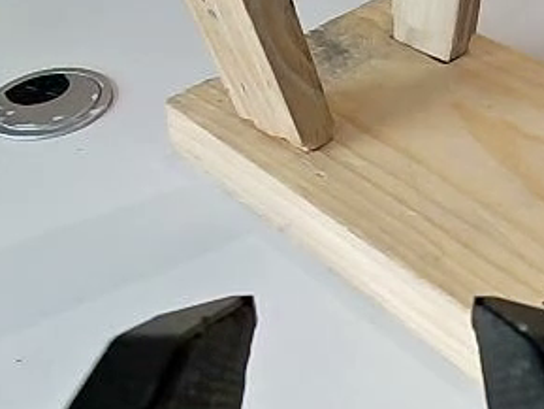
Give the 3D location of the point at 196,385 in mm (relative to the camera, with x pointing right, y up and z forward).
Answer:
(-10, -24, 76)

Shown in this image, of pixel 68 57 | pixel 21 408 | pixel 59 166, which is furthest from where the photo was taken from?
pixel 68 57

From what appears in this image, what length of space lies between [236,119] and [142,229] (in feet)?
0.18

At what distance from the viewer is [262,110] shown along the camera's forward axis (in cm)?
21.8

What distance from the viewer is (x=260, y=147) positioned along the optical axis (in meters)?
0.22

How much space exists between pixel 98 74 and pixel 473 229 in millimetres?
219

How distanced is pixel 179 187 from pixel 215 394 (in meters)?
0.17

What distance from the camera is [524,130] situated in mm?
211

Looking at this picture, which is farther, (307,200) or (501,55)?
(501,55)

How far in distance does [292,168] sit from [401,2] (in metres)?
0.10

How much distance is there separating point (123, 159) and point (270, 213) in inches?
3.20

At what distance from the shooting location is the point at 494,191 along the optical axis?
18.9 centimetres

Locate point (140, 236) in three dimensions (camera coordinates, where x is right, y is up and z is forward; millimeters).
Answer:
(-49, -13, 226)

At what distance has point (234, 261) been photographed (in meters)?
0.21

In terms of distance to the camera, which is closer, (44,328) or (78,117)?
(44,328)

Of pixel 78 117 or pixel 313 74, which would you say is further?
pixel 78 117

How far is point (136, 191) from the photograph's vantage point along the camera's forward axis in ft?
0.81

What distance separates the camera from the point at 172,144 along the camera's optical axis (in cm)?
26.5

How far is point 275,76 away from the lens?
0.20 m

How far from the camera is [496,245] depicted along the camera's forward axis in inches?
6.69

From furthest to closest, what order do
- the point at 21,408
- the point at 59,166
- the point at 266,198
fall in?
the point at 59,166, the point at 266,198, the point at 21,408

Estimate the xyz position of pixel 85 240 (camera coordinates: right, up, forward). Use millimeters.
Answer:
(-69, -14, 228)

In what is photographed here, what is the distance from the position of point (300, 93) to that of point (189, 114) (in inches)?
2.11
